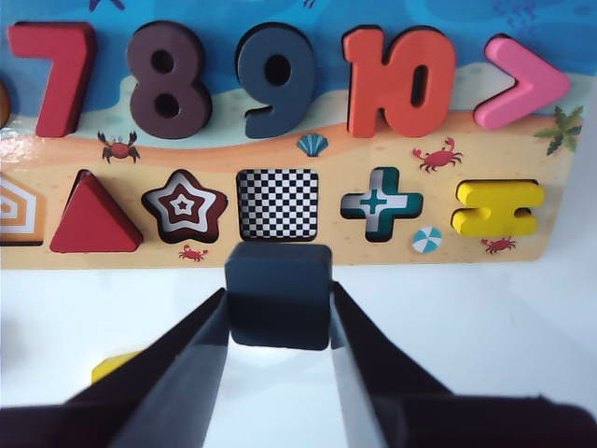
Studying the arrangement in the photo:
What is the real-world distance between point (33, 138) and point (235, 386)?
139 mm

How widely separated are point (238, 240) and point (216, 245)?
0.010 metres

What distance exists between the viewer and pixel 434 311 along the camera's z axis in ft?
0.683

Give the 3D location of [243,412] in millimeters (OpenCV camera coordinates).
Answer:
(-29, 92, 206)

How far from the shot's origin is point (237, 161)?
0.172 m

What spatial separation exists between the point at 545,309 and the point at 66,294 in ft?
0.754

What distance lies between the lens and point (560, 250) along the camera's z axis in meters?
0.209

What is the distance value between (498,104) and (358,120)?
0.055 m

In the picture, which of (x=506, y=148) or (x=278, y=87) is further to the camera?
(x=506, y=148)

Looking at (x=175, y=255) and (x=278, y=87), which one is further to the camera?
(x=175, y=255)

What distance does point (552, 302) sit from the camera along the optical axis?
21.2 centimetres

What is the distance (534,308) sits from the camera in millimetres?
212

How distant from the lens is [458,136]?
174 mm

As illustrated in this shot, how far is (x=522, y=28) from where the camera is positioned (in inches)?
6.20

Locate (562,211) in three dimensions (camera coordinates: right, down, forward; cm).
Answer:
(12.4, -0.5, 20.4)

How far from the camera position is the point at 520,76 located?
161 millimetres

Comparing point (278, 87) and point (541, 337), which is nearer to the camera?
point (278, 87)

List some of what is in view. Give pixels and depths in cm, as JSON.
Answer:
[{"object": "cube", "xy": [278, 294], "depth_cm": 12.9}]
